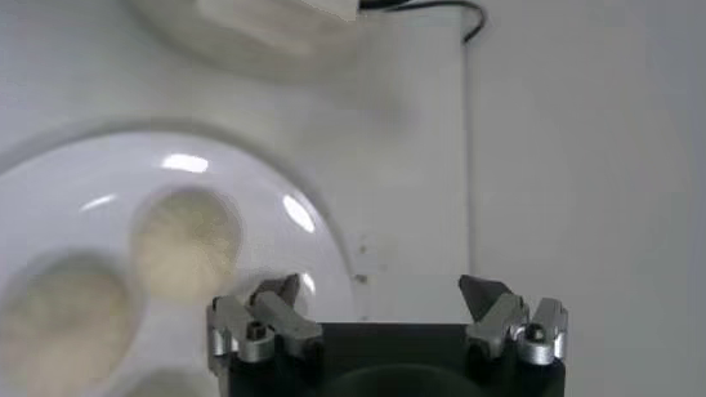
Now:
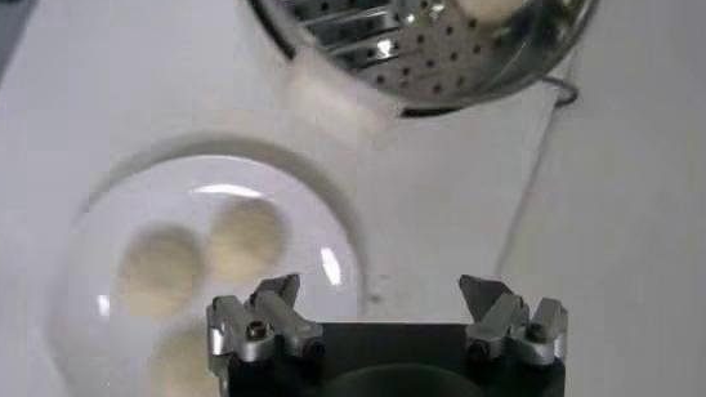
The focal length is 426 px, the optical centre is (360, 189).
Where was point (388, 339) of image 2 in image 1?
on the gripper
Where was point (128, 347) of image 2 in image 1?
[32, 389]
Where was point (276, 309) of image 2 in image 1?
on the gripper
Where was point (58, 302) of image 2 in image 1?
out of view
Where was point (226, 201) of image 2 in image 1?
[162, 168]
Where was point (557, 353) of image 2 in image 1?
on the gripper
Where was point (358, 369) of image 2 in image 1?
on the gripper
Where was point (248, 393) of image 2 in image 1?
on the gripper
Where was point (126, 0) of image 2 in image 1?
out of view
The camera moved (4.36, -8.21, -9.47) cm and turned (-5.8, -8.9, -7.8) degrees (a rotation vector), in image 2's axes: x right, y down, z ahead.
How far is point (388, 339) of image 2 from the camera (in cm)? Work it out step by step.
Match in image 1: it moves with the camera, so can't triangulate
Depth by eye ≈ 15.9 cm
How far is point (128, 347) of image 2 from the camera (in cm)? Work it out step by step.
Match in image 1: (32, 389)
Lens distortion: small
With the camera's turn undone = (32, 389) rotated by (5.8, 8.9, 7.8) degrees = (118, 287)
Shift in y = 287 − 347 = -60 px
Pixels from centre = 287 − 189 = 98 px
Depth = (focal length × move down − pixels from centre × move ahead) / shift = (426 × (-8.21) − 98 × (-9.47)) / (-60) = (-3497.46 − (-928.06)) / (-60) = -2569.4 / (-60) = 42.8 cm
